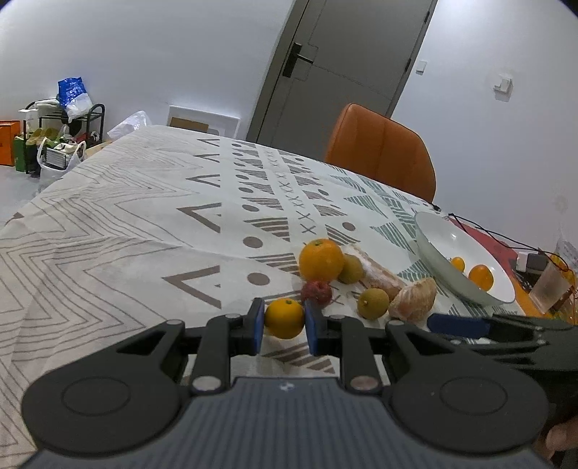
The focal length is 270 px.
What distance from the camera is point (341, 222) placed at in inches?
12.94

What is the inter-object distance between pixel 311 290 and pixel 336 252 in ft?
0.146

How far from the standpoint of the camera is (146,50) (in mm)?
1150

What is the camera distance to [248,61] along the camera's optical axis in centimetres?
133.1

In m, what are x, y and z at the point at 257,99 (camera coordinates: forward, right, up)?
(1.483, -0.178, 0.869)

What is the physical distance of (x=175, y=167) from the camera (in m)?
0.315

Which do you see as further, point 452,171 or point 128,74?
point 128,74

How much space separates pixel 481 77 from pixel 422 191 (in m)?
0.801

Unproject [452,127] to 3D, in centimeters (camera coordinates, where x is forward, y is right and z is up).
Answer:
(110.8, 85.8, 58.9)

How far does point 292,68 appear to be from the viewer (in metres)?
1.388

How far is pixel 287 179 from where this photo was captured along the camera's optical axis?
39.5 cm

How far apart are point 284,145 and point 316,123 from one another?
25.9 cm

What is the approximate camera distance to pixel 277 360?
155 mm

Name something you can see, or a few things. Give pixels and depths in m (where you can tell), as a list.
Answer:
- red fruit (317, 293)
- plastic cup (551, 285)
- small orange (284, 318): 0.131 m
- patterned cloth (145, 217): 0.217 m
- bowl (444, 249)

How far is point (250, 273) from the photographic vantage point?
214 millimetres

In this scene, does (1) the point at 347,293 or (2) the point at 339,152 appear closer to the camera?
(1) the point at 347,293

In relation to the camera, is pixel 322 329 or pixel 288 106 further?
pixel 288 106

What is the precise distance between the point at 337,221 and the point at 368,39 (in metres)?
1.670
